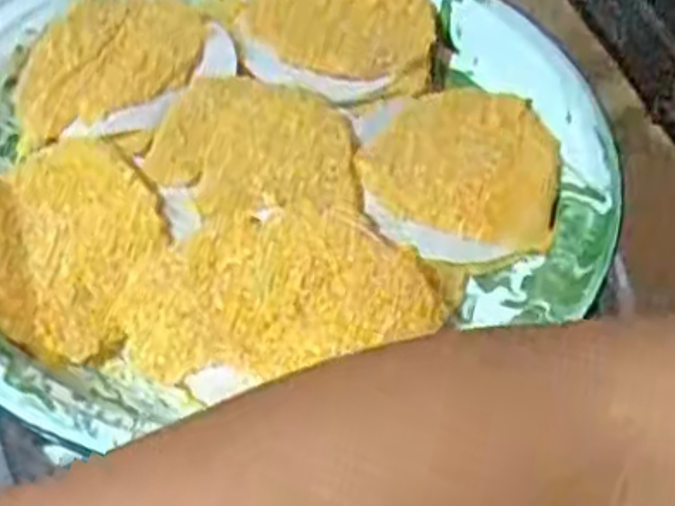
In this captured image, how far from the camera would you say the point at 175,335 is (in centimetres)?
50.5

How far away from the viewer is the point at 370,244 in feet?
1.749

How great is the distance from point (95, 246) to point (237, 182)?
3.25 inches

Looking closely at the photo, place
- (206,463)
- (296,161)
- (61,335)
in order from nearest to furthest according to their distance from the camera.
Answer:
(206,463) < (61,335) < (296,161)

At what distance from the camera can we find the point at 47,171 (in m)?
0.563

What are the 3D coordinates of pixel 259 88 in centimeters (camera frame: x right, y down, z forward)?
(-4.5, -9.4, 60.2)

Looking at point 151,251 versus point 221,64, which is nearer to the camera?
point 151,251

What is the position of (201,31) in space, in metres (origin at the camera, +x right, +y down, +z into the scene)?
(-0.082, -0.133, 0.628)

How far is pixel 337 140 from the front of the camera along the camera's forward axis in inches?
22.83

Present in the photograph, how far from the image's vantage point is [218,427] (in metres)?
0.259

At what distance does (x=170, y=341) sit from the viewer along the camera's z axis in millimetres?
505

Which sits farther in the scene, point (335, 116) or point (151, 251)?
point (335, 116)

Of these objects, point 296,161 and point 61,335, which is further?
point 296,161

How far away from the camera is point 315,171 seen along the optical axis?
0.566 m

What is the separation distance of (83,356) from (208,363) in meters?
0.063

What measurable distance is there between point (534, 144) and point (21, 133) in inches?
11.55

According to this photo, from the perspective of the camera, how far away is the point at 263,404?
0.264m

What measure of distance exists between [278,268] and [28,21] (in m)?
0.242

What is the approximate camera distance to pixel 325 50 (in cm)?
63.0

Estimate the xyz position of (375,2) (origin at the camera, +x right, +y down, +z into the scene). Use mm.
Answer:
(23, -150, 627)

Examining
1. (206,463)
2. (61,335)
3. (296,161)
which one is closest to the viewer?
(206,463)

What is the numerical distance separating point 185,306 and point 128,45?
19.5 centimetres

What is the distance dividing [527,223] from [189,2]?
0.266 meters
